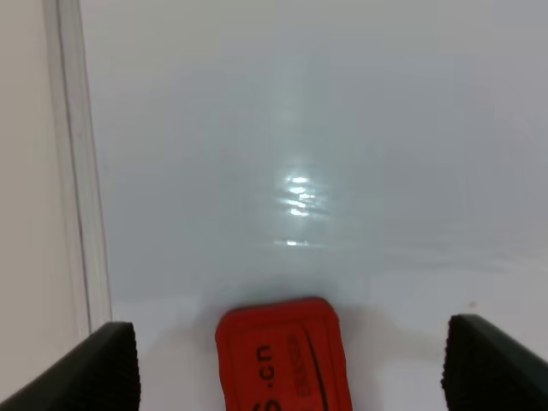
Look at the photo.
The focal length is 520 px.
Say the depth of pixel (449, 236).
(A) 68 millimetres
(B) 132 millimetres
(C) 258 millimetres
(C)
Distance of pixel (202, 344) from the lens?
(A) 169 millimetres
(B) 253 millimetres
(B)
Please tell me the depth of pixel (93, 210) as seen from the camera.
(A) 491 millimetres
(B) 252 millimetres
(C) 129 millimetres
(B)
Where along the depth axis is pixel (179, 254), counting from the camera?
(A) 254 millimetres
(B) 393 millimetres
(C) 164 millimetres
(A)
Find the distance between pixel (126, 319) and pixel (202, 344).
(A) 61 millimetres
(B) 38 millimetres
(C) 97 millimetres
(B)
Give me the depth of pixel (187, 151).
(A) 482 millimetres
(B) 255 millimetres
(B)
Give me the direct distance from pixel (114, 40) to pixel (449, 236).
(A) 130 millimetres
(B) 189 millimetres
(B)
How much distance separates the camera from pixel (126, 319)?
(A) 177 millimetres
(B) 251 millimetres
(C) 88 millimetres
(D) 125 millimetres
(B)
